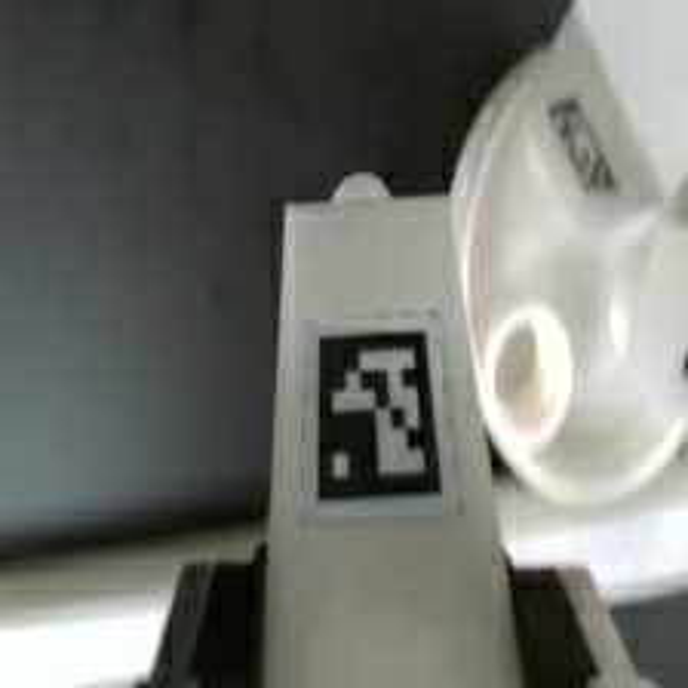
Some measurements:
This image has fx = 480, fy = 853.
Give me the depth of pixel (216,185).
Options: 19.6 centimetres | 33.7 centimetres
19.6 centimetres
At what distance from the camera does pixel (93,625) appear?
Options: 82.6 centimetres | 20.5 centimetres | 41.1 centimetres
20.5 centimetres
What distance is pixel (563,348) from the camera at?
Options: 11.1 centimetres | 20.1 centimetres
20.1 centimetres
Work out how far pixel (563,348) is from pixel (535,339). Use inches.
0.4 inches.
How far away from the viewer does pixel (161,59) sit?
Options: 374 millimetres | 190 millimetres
190 millimetres
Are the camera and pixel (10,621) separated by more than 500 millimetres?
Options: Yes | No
No
